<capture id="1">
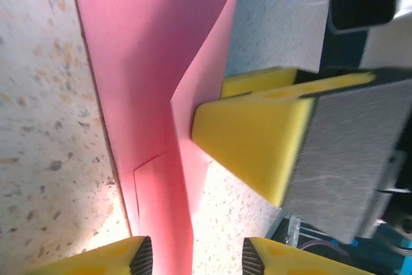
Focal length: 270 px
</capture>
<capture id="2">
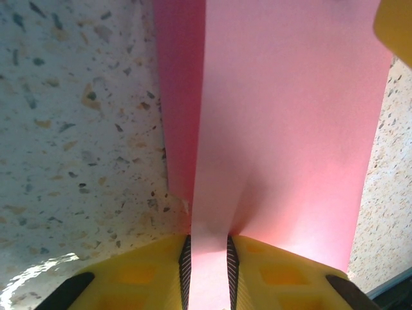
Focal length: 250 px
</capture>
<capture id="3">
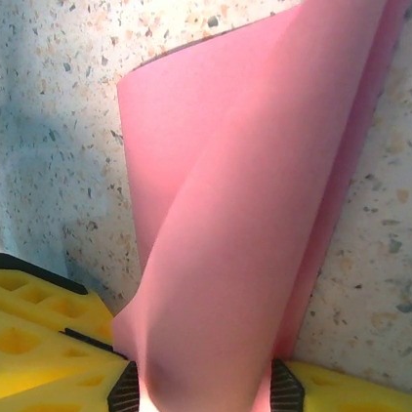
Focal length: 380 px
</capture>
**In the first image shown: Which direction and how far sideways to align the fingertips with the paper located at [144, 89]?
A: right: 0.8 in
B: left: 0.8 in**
B

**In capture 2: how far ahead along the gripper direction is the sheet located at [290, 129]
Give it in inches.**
0.5 in.

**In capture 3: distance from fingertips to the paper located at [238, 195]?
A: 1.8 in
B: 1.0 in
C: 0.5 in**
A

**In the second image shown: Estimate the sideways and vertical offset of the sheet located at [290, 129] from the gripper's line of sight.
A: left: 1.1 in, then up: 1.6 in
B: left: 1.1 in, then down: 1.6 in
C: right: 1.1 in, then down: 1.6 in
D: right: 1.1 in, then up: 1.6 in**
D

